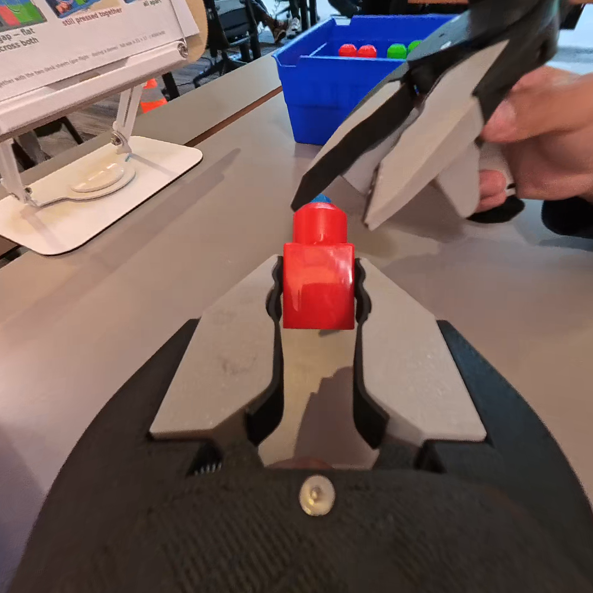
In this photo, of point column 113, row 246 and point column 180, row 93, the more distant one is point column 180, row 93.
Point column 208, row 187 appears at a camera distance of 0.37 m.
The nearer to the camera, of point column 6, row 134 and point column 536, row 375, is point column 536, row 375.
Between point column 556, row 86 and point column 6, row 134, the distance is 0.36 m.
The 3D distance between point column 113, row 246 and point column 323, row 186 comes to 0.24 m.
The actual distance between point column 536, row 375 and point column 208, row 187 is close to 0.37 m.
The distance from the camera to point column 556, row 86 comes out to 0.14 m.
